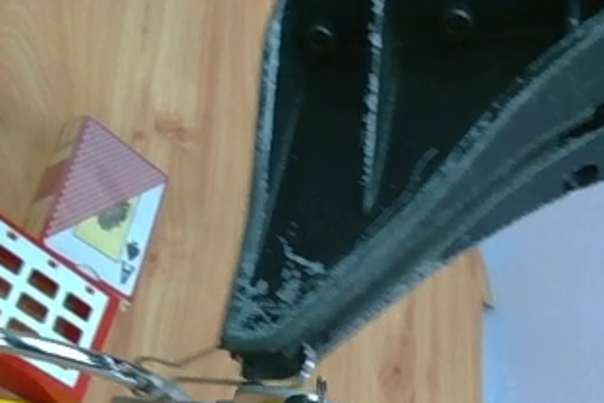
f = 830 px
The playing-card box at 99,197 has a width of 7 centimetres.
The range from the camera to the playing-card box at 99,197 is 46 centimetres.
